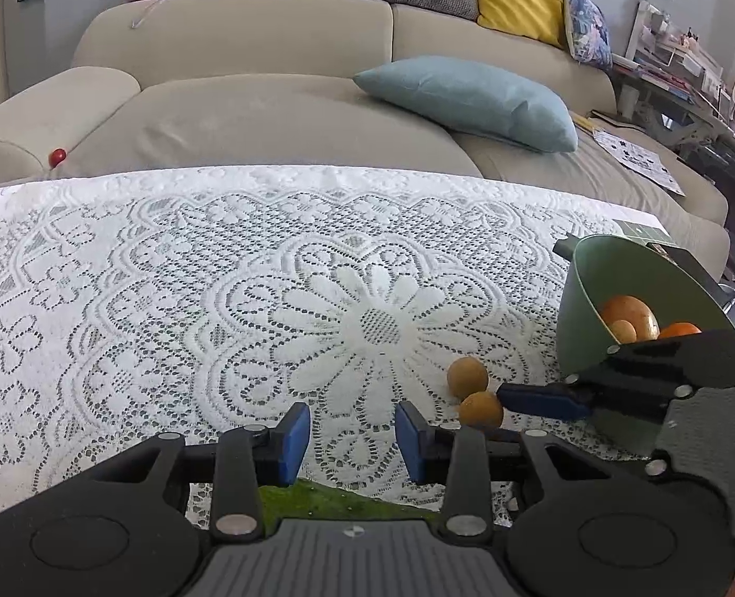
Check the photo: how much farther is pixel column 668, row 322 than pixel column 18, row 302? 56 millimeters
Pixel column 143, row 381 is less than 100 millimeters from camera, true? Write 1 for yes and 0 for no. 0
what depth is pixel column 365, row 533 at 58 millimeters
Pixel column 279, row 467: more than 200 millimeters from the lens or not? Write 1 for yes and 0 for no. 0
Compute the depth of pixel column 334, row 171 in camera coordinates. 471 millimeters
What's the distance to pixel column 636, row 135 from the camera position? 1108 millimeters
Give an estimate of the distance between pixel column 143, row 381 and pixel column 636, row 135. 1596 millimeters
